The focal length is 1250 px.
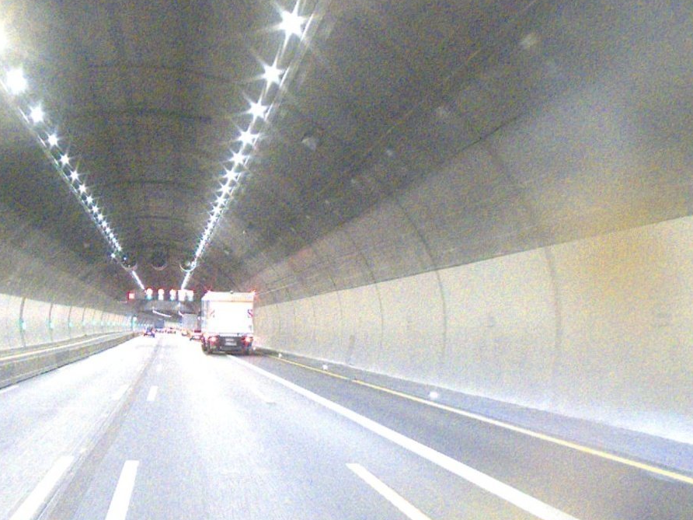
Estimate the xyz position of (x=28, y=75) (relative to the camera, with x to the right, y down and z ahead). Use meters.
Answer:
(-8.24, -4.59, 32.13)

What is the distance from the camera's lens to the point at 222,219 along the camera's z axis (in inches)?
2722

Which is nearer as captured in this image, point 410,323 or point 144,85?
point 144,85

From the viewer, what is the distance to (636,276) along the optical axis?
801 inches

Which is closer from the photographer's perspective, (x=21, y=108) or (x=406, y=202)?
(x=406, y=202)

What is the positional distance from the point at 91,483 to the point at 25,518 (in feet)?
7.03

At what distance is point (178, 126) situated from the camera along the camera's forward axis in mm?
42501

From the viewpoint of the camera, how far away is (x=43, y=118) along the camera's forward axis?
37749mm

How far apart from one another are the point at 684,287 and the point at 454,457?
5.19 m

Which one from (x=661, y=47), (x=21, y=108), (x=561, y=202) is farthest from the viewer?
(x=21, y=108)

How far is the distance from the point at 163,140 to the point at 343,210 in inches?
337

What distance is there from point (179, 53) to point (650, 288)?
1554 centimetres

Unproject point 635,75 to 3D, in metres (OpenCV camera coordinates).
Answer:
(3.77, -2.31, 17.22)

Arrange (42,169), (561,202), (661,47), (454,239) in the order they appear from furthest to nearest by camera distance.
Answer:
(42,169)
(454,239)
(561,202)
(661,47)

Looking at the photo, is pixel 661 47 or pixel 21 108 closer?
pixel 661 47

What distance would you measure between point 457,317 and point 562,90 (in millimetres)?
13751

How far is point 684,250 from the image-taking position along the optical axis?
60.5 feet

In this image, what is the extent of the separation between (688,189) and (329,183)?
23.2 m

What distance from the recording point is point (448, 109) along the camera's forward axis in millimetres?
24744

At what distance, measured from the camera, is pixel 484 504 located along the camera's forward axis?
36.7ft

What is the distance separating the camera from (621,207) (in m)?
20.2

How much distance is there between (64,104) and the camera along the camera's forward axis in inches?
1471

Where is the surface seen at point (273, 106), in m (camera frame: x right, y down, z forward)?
(-1.94, -3.88, 33.44)
